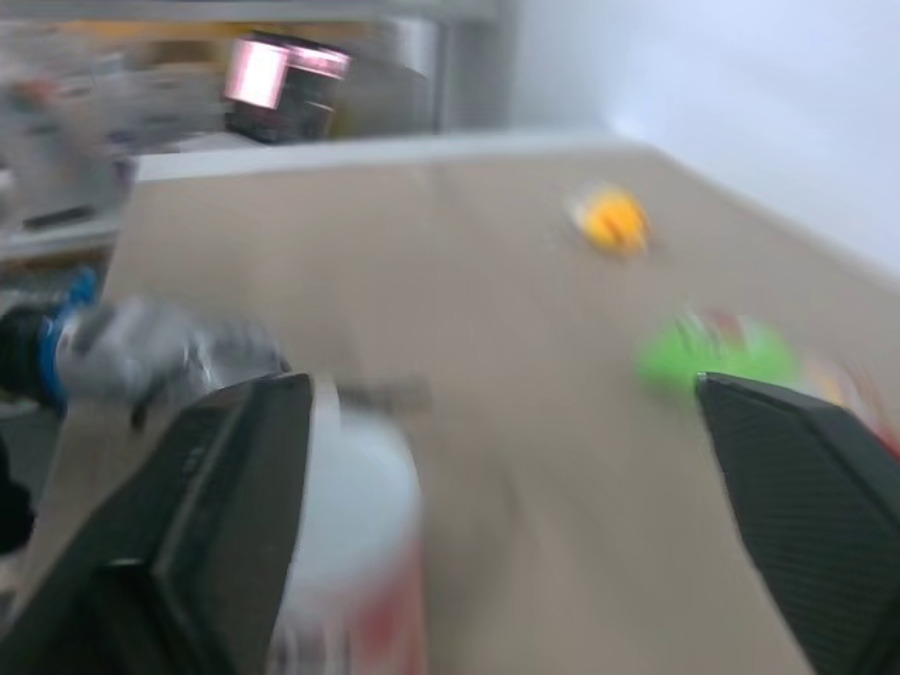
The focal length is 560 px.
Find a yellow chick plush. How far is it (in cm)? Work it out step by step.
Pixel: (611, 217)
Edge pixels: (598, 193), (628, 255)
Size in pixels = sqrt((628 - 598)**2 + (255 - 193)**2) = 69 px
True size ~ 7.5 cm
Distance from the camera = focal length * true size / size in pixels = 560 * 7.5 / 69 = 60.9 cm
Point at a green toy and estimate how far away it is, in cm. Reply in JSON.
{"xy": [726, 343], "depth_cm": 39.3}
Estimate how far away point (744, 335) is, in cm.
39.4
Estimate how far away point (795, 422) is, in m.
0.075
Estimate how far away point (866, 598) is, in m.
0.062
